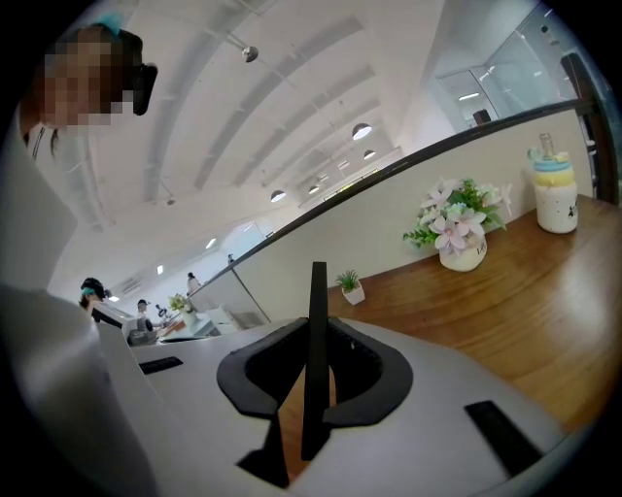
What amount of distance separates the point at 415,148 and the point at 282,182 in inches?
190.77

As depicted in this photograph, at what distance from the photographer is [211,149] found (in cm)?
271.1

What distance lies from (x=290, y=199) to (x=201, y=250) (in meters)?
3.932

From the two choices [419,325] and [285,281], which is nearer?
[419,325]

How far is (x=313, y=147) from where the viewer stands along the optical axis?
4.531 m

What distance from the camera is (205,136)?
2269 mm

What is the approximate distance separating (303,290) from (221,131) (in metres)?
3.877

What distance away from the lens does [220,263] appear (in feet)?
15.341

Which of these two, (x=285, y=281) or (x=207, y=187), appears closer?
(x=285, y=281)

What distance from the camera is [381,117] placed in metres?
3.646

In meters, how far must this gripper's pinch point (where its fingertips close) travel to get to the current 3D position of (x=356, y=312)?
0.291

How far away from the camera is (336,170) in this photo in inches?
211.13

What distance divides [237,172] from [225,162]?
67.6 cm

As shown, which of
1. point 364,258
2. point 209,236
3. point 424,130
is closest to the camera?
point 364,258

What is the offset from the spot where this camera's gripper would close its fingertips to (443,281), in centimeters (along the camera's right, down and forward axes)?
(29.2, 2.7, 15.6)

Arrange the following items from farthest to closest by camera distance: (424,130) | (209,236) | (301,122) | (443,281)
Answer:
(209,236) → (301,122) → (424,130) → (443,281)

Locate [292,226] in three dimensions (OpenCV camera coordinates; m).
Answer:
(-0.086, -0.070, 0.522)

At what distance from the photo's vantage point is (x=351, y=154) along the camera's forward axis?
16.084 ft

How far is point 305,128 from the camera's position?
3.598 meters

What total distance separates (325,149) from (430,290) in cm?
590.3

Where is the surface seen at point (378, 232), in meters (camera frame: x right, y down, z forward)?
(0.181, -0.040, 0.405)

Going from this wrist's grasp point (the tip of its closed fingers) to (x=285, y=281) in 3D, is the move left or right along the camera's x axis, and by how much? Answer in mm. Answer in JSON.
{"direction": "left", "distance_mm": 129}

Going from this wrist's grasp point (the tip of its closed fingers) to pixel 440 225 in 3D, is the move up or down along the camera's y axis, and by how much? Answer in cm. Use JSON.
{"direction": "up", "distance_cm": 9.0}

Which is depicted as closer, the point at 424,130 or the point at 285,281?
the point at 285,281

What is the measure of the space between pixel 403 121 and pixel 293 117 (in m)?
2.861

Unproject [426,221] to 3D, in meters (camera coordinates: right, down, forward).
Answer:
(0.217, -0.048, 0.248)

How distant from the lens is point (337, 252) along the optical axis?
0.480 metres
